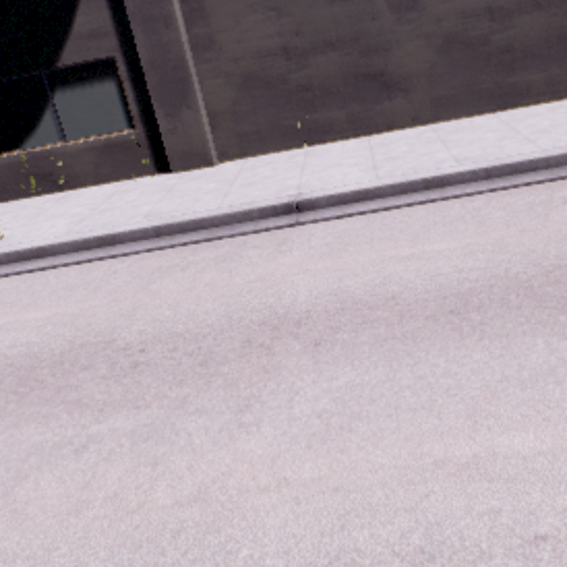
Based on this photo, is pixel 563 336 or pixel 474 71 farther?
pixel 474 71

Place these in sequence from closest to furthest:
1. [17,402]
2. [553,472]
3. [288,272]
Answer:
[553,472], [17,402], [288,272]

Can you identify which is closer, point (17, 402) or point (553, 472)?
point (553, 472)

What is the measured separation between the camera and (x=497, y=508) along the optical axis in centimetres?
378

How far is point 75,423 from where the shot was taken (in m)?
5.77

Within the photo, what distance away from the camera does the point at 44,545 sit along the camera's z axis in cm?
442

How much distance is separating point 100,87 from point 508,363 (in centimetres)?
1092

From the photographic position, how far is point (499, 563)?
3421 millimetres

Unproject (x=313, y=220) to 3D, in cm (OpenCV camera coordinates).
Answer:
(46, -91, 952)

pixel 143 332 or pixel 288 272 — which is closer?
pixel 143 332

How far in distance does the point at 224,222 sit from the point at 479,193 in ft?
12.4

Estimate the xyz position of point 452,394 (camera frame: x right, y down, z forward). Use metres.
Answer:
(1.28, 0.83, 4.91)

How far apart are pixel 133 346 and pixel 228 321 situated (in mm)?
996

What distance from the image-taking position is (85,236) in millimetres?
10336

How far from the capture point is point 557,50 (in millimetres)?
12324

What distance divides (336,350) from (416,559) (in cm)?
252

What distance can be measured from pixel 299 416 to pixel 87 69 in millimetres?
10545

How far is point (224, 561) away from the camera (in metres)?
3.91

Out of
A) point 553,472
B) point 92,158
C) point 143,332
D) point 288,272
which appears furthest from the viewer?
point 92,158

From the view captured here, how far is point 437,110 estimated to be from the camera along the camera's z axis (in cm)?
1295

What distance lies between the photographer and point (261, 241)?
30.4 feet

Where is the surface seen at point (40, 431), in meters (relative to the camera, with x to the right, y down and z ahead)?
(-2.02, 1.24, 5.77)

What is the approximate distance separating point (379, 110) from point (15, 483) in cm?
1012
